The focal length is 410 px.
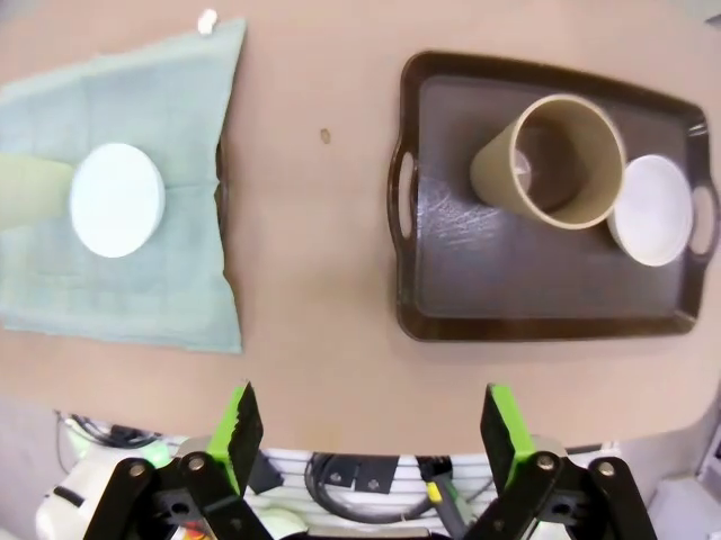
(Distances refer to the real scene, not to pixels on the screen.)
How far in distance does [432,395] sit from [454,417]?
1.54 inches

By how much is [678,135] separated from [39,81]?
2.425 feet

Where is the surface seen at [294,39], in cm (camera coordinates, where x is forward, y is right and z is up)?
(36.7, -5.8, 24.9)

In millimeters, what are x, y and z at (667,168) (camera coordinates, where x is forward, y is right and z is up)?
(321, 324, 118)

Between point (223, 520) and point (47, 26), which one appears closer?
point (223, 520)

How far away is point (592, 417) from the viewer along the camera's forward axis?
41.0cm

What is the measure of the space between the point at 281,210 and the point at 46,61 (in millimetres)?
371

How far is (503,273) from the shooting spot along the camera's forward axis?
1.285 ft

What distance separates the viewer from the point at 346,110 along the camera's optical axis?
0.379 meters

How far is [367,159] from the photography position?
1.265 feet

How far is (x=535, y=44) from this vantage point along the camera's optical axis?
33.8 cm

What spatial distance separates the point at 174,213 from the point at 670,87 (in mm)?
554

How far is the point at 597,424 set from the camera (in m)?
0.411

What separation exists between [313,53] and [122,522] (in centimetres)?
41.4

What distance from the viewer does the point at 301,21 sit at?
0.361 m

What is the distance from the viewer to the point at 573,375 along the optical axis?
15.88 inches

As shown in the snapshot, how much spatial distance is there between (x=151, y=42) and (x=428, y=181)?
12.95 inches

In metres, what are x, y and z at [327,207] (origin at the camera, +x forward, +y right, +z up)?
(0.403, -0.024, 0.075)

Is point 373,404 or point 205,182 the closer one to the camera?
point 205,182

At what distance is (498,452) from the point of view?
0.363 feet
